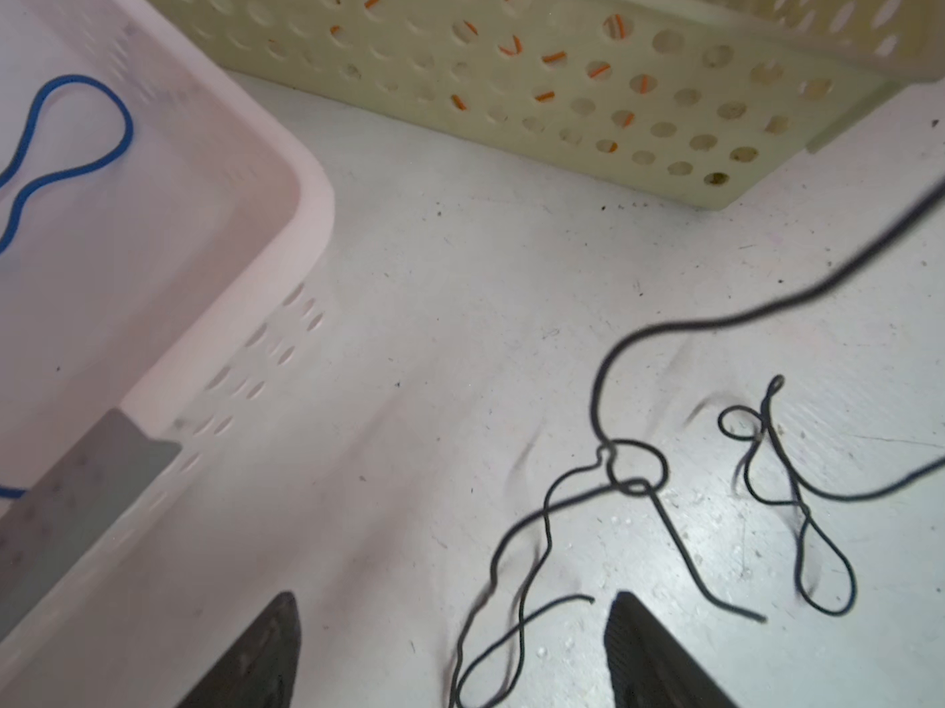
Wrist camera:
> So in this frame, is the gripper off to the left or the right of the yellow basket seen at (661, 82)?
left
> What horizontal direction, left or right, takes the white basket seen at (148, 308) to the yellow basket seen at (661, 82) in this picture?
right
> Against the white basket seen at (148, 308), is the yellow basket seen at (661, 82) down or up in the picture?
up
